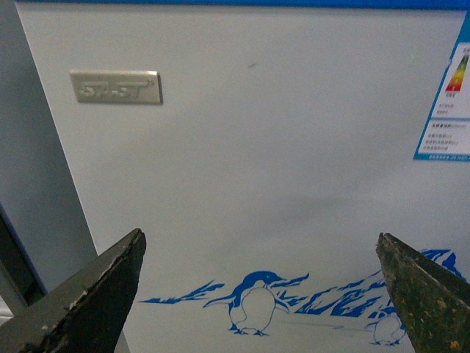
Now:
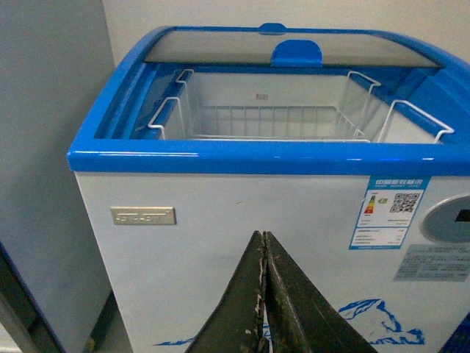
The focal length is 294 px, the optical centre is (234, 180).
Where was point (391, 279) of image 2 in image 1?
hidden
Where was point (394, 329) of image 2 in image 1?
hidden
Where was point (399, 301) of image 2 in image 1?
hidden
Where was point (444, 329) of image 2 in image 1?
out of view
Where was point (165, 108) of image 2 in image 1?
hidden
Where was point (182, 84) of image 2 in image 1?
hidden
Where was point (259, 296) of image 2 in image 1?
on the gripper
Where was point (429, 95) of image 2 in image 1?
hidden
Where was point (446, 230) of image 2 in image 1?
out of view
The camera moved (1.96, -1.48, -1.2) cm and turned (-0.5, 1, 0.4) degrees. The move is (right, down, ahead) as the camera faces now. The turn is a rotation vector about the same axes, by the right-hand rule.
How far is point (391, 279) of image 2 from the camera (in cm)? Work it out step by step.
In image 1: hidden, so can't triangulate
Estimated depth ≈ 35.8 cm
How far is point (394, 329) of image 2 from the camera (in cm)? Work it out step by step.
In image 1: hidden, so can't triangulate
Estimated depth ≈ 41.4 cm
